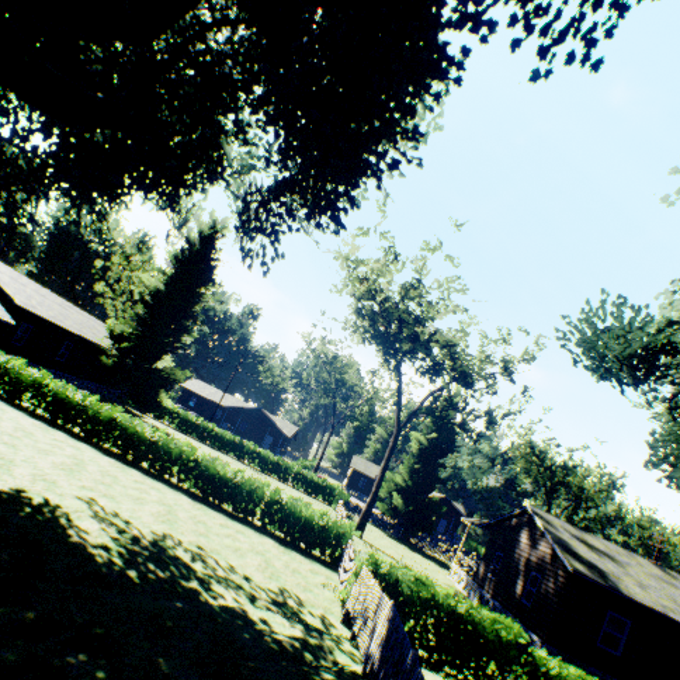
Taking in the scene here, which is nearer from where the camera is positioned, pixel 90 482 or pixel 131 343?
pixel 90 482

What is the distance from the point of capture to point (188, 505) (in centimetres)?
1782

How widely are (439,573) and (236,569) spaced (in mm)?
24885

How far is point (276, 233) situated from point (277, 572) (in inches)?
447

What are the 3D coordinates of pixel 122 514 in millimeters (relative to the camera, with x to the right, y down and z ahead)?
(-6678, 5382, 12932)

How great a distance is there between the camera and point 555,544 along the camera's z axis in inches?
825

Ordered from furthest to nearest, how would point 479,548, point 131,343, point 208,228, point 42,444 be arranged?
point 479,548, point 208,228, point 131,343, point 42,444

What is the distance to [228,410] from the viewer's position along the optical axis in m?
75.9

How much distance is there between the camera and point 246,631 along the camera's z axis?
8415mm

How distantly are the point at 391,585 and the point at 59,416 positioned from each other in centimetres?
1740

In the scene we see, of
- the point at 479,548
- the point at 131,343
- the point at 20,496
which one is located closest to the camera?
the point at 20,496

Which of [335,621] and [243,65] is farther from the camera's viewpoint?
[243,65]

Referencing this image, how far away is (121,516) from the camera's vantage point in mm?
12757

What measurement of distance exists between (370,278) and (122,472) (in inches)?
910

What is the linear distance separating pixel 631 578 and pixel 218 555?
761 inches

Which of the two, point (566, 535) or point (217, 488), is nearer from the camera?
point (217, 488)

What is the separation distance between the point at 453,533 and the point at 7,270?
235 ft

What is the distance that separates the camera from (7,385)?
21490 millimetres

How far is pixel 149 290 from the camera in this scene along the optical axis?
39.0 metres

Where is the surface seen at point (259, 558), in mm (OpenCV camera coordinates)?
(-2906, 7815, 15219)

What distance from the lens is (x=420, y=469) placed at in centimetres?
4417

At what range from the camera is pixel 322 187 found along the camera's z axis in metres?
11.8

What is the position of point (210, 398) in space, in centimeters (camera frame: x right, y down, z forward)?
(-2256, 1024, 7538)
